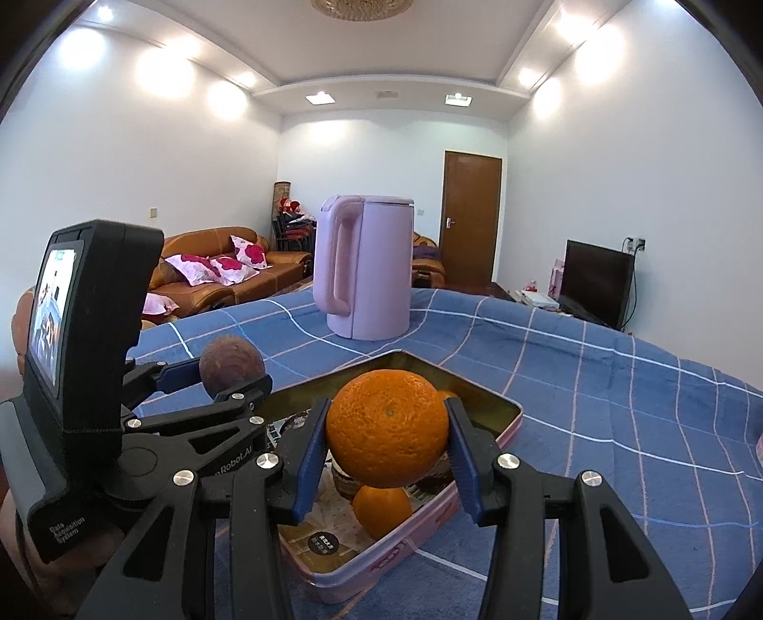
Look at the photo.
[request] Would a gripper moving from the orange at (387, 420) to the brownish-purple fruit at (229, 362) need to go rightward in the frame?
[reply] no
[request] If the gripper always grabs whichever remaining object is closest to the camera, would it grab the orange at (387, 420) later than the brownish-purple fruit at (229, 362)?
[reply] no
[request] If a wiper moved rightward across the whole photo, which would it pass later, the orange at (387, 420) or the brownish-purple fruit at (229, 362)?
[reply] the orange
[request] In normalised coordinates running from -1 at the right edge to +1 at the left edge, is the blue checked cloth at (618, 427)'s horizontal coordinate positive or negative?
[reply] negative
